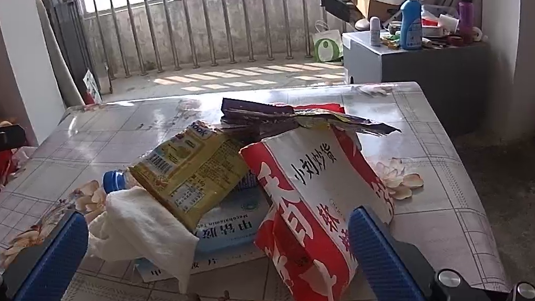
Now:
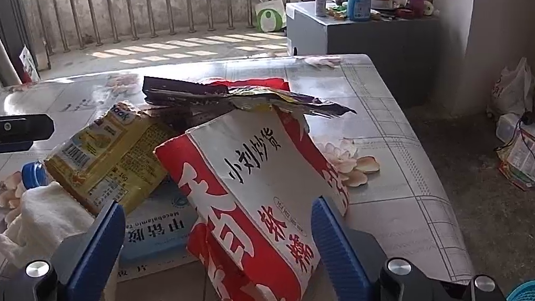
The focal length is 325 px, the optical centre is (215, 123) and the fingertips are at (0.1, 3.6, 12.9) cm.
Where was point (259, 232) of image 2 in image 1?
[318, 222]
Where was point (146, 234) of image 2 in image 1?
[218, 232]
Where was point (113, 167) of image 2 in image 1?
[192, 174]
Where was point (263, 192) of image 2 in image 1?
[321, 193]
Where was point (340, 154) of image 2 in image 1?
[389, 171]
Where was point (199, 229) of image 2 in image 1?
[267, 224]
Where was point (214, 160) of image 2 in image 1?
[283, 164]
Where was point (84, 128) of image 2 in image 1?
[166, 141]
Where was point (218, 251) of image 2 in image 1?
[284, 236]
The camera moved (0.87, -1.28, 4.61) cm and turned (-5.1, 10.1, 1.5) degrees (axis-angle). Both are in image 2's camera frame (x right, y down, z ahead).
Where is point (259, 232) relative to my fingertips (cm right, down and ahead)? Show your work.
In image 1: (318, 222)
Lens distortion: small
Corrected for the turn = (318, 222) rotated by (5.1, -10.1, -1.5) degrees = (258, 186)
Parallax in y = 186 − 232 = -46 px
Pixels from centre = 186 − 123 = 63 px
Depth = (focal length × move down − pixels from centre × move ahead) / parallax = (325 × (-1.28) − 63 × 4.61) / (-46) = (-416 − 290.43) / (-46) = -706.43 / (-46) = 15.4 cm
Right of the camera ≈ 2.2 cm
Down from the camera ≈ 5.4 cm
From the fingertips = (right, down, depth) − fingertips = (2.2, 5.4, 15.4) − (0.1, 3.6, 12.9) = (2.1, 1.8, 2.5) cm
Between the fingers? no
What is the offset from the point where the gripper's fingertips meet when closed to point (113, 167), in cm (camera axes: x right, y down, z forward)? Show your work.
In image 1: (192, 174)
Lens distortion: too large to triangulate
Depth by eye ≈ 24.9 cm
Right of the camera ≈ -8.2 cm
Down from the camera ≈ 3.5 cm
From the fingertips = (right, down, depth) − fingertips = (-8.2, 3.5, 24.9) − (0.1, 3.6, 12.9) = (-8.3, -0.1, 12.0) cm
Between the fingers? no
